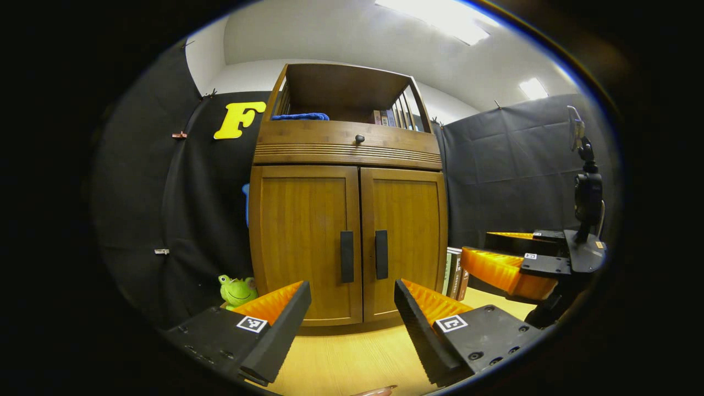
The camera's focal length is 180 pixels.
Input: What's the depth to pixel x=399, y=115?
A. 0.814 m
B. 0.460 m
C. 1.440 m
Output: A
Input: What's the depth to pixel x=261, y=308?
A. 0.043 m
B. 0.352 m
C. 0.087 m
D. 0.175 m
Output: C
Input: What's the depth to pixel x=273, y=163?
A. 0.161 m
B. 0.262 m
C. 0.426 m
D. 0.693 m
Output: C
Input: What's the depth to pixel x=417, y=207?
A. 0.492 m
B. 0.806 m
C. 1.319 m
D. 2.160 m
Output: A
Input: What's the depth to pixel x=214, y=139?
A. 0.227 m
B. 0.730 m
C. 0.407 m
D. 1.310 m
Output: B
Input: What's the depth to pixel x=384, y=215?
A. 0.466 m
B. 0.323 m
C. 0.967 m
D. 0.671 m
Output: A
